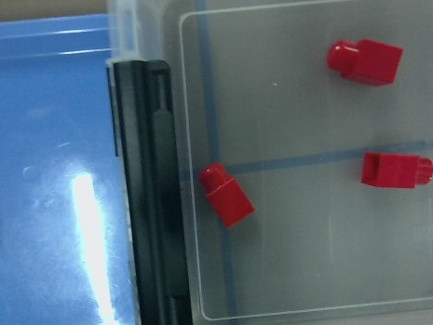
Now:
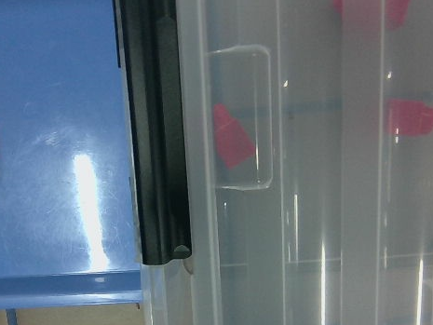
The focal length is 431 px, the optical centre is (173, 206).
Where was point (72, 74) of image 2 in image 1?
[69, 138]
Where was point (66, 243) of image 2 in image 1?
[68, 303]
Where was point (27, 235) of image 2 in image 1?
[29, 296]
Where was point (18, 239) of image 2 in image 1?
[19, 301]
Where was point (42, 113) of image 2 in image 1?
[40, 176]
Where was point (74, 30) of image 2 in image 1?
[69, 95]
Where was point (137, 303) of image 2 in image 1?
out of view
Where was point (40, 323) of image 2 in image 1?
out of view
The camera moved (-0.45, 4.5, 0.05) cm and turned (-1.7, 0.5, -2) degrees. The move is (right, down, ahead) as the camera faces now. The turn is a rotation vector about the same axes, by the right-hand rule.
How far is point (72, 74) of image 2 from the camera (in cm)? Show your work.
Same point in image 1: (69, 138)
Lens distortion: small
Corrected for the turn = (69, 138) rotated by (1.7, -0.5, 2) degrees = (67, 121)
Disparity in y = 121 - 74 = 47 px
Pixels from centre = 121 - 206 = -85 px
Depth = (focal length * move down - pixels from centre * move ahead) / disparity = (431 * 4.5 - (-85) * 0.05) / 47 = (1939.5 - (-4.25)) / 47 = 1943.75 / 47 = 41.4 cm
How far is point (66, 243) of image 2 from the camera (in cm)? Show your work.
Same point in image 1: (68, 303)
Lens distortion: small
Corrected for the turn = (68, 303) rotated by (1.7, -0.5, 2) degrees = (62, 286)
Disparity in y = 286 - 243 = 43 px
Pixels from centre = 286 - 206 = 80 px
Depth = (focal length * move down - pixels from centre * move ahead) / disparity = (431 * 4.5 - 80 * 0.05) / 43 = (1939.5 - 4) / 43 = 1935.5 / 43 = 45.0 cm
